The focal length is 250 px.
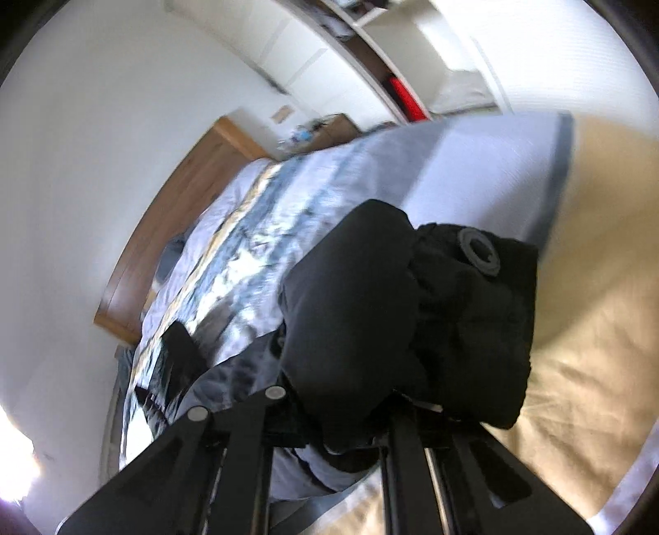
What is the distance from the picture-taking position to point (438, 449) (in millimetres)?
60

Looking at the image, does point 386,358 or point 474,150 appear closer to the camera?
point 386,358

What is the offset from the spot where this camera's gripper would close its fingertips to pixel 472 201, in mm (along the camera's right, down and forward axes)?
(153, -116, 97)

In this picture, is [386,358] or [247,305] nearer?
[386,358]

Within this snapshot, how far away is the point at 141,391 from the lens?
0.481 m

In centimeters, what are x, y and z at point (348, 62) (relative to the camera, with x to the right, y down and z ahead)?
(11.9, -114.3, 98.1)

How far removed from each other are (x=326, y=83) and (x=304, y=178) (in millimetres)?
1081

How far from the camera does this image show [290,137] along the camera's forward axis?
5.442 feet

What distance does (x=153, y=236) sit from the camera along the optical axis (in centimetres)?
144.6

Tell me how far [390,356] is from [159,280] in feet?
5.904

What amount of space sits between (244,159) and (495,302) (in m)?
1.817

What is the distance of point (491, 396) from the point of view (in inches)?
2.72

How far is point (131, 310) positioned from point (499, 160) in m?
2.141

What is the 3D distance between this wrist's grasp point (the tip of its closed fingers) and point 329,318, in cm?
5.3

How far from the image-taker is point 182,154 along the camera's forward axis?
1.397 metres

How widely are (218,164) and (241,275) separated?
1294mm

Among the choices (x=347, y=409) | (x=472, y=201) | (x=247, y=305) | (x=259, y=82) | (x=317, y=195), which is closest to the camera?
(x=347, y=409)

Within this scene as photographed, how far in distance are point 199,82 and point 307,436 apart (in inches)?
81.73

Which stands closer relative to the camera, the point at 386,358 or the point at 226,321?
the point at 386,358

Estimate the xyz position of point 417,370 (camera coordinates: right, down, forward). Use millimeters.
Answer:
(32, 33, 79)

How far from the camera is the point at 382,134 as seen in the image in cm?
45.5

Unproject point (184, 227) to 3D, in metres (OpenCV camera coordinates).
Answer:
(-0.975, -0.340, 1.527)

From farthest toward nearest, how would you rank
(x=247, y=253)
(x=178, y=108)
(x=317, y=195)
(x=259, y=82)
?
1. (x=259, y=82)
2. (x=178, y=108)
3. (x=247, y=253)
4. (x=317, y=195)

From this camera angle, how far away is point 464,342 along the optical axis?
8.0 cm

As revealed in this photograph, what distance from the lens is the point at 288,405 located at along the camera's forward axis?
0.245 feet

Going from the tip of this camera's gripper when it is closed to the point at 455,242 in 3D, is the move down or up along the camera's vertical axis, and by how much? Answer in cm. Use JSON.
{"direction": "up", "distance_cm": 5.3}

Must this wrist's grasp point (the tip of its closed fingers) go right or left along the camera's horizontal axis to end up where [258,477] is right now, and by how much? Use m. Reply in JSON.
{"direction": "left", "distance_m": 0.017}
